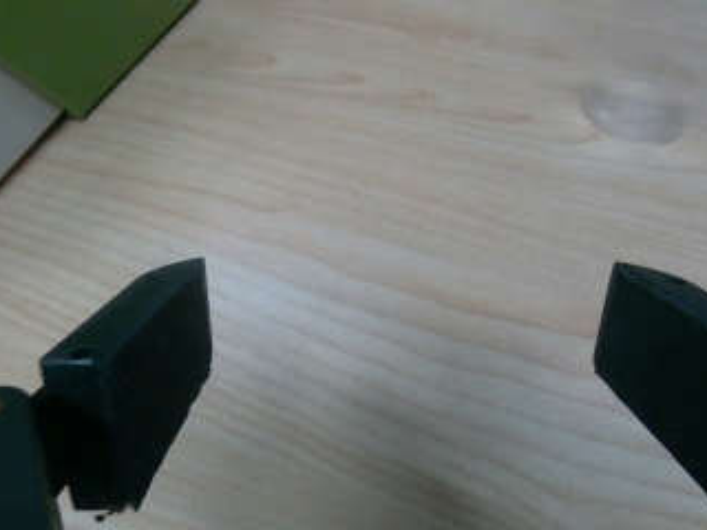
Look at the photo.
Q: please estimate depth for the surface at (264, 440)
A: Its depth is about 0.14 meters.
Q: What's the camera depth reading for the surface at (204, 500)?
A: 0.14 meters from the camera.
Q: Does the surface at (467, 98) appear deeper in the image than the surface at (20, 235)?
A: yes
